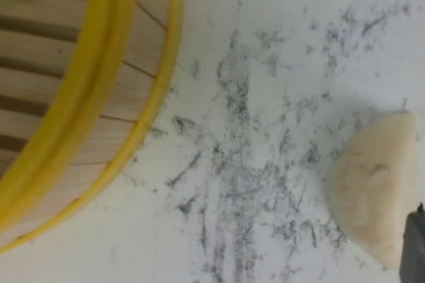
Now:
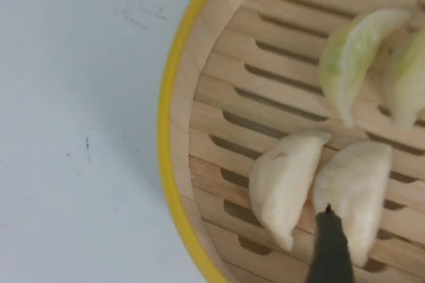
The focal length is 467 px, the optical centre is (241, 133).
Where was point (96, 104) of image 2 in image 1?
out of view
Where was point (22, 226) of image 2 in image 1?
out of view
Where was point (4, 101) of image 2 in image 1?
out of view
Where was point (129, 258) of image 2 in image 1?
out of view
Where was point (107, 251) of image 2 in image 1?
out of view
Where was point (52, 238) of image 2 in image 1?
out of view
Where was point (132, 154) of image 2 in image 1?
out of view
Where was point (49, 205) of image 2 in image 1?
out of view
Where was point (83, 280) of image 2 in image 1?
out of view
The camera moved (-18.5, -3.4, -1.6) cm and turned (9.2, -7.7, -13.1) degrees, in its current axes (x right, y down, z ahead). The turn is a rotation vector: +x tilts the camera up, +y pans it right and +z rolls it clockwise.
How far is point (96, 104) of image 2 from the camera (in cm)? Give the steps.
Match in image 1: out of view, so can't triangulate
Estimated depth ≈ 28.3 cm
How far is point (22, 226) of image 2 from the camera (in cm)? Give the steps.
Match in image 1: out of view, so can't triangulate
Estimated depth ≈ 28.0 cm
